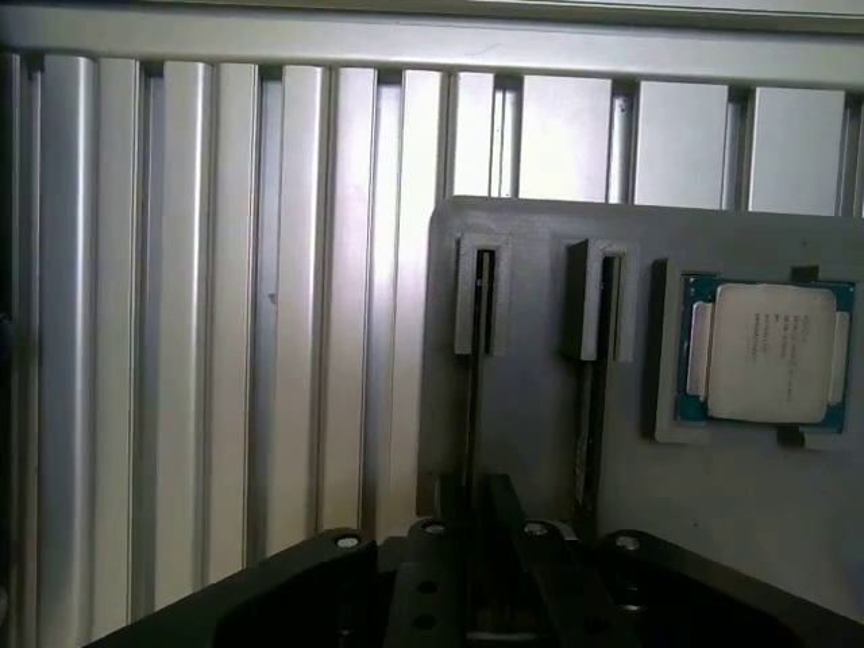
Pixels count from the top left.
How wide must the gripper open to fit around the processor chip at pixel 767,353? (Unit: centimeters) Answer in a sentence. The real-world width of the processor chip at pixel 767,353 is close to 5.2 centimeters.
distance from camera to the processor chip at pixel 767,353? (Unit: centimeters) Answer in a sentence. The distance from the camera to the processor chip at pixel 767,353 is 16.1 centimeters.
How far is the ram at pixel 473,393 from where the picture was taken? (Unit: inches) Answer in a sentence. Measured from the camera, the ram at pixel 473,393 is 6.7 inches away.
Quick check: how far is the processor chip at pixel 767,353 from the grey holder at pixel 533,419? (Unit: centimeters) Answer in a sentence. The estimated distance from the grey holder at pixel 533,419 to the processor chip at pixel 767,353 is 7.4 centimeters.
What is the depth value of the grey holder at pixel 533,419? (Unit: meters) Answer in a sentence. In camera coordinates, the grey holder at pixel 533,419 has a depth of 0.175 meters.
